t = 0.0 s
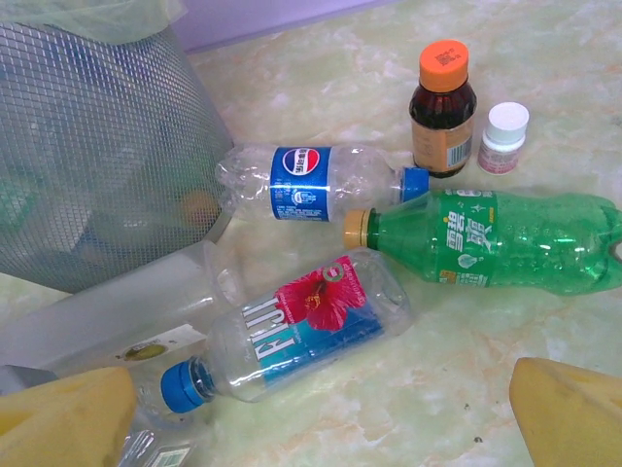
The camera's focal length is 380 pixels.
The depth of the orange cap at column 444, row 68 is 22 centimetres.
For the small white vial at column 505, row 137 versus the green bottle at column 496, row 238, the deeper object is the small white vial.
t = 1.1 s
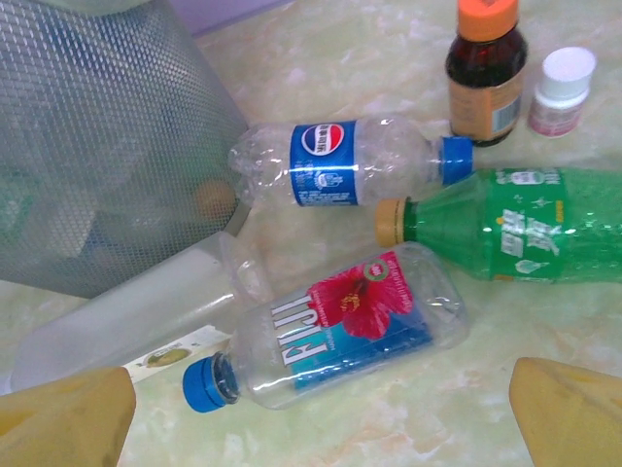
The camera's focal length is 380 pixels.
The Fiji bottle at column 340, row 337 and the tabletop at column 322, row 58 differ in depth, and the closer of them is the Fiji bottle.
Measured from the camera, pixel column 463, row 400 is 21 centimetres away.
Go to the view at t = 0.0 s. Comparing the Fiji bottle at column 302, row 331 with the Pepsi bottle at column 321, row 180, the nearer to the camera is the Fiji bottle.
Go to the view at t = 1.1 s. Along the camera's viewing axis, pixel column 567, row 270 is 18 centimetres out.
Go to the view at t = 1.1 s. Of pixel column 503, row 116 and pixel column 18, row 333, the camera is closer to pixel column 503, row 116.
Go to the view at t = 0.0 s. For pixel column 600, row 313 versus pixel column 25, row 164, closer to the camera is pixel column 25, row 164.
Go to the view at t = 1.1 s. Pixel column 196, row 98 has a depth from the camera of 24 centimetres.
